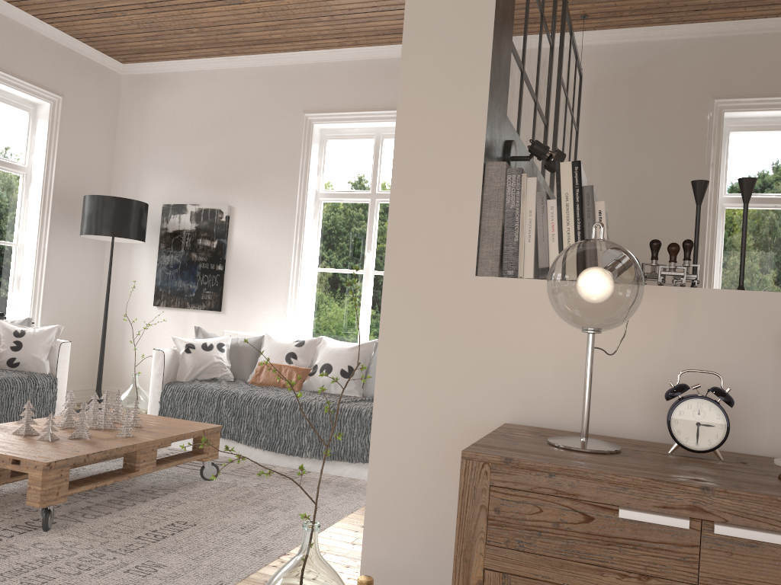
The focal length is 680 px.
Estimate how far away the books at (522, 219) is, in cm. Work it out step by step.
Opposite edges: (524, 173), (520, 278)
Real size ≈ 25.7 cm
Size in the image = √((524 − 520)² + (278 − 173)²) = 105 px
Depth = focal length × real size ÷ size in the image = 680 × 25.7 ÷ 105 = 166.4 cm
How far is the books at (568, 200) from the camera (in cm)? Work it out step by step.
Opposite edges: (565, 161), (569, 245)
Real size ≈ 20.3 cm
Size in the image = √((569 − 565)² + (245 − 161)²) = 84 px
Depth = focal length × real size ÷ size in the image = 680 × 20.3 ÷ 84 = 164.3 cm
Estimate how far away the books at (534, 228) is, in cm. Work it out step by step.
Opposite edges: (535, 178), (534, 278)
Real size ≈ 24.7 cm
Size in the image = √((535 − 534)² + (278 − 178)²) = 100 px
Depth = focal length × real size ÷ size in the image = 680 × 24.7 ÷ 100 = 168.0 cm
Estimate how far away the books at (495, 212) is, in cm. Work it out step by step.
Opposite edges: (496, 161), (489, 276)
Real size ≈ 28.7 cm
Size in the image = √((496 − 489)² + (276 − 161)²) = 115 px
Depth = focal length × real size ÷ size in the image = 680 × 28.7 ÷ 115 = 169.7 cm
